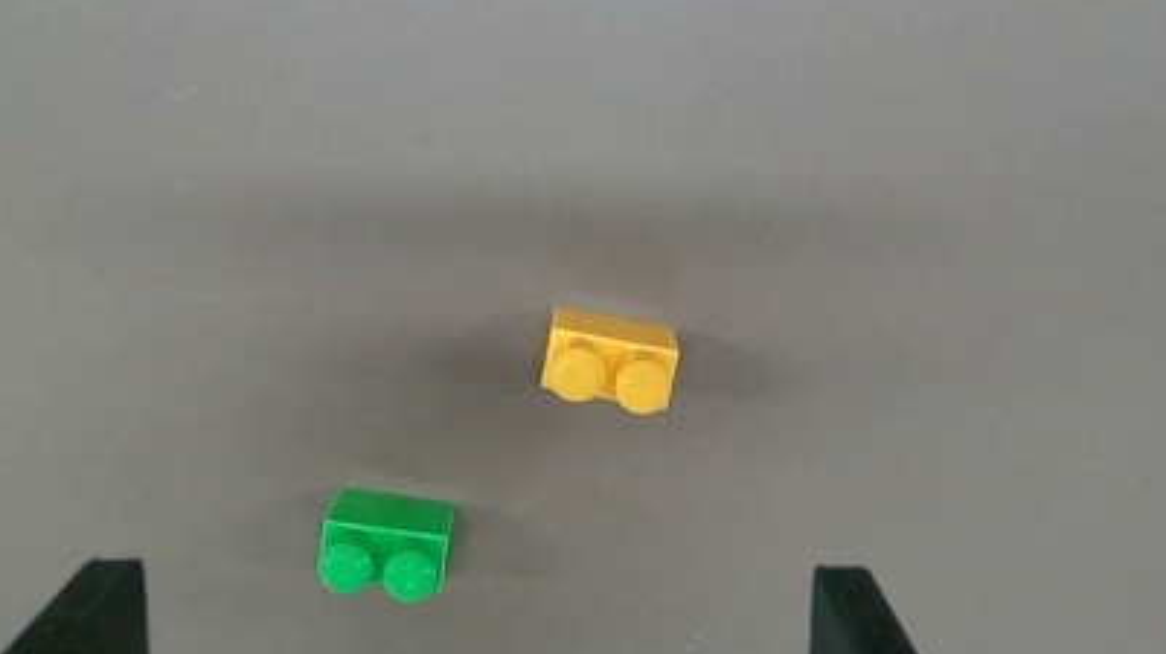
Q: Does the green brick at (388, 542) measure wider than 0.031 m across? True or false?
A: True.
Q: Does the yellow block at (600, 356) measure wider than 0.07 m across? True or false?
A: False.
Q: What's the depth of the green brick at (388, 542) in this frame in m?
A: 0.555
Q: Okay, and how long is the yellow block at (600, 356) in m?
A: 0.061
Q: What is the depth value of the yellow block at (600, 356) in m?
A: 0.538
